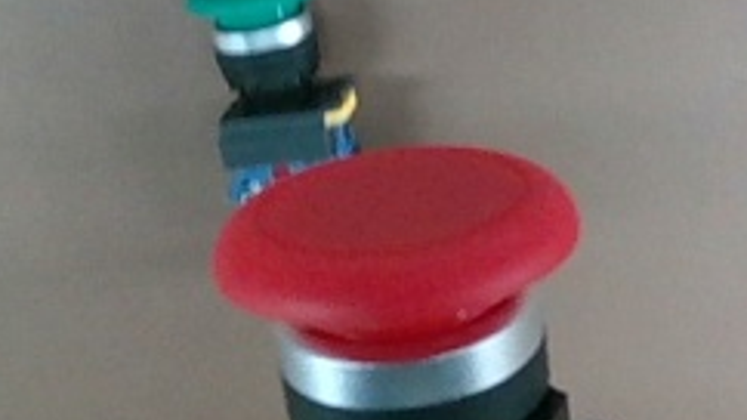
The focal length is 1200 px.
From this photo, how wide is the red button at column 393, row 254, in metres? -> roughly 0.039 m
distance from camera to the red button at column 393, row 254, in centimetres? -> Maybe 12.1 cm.
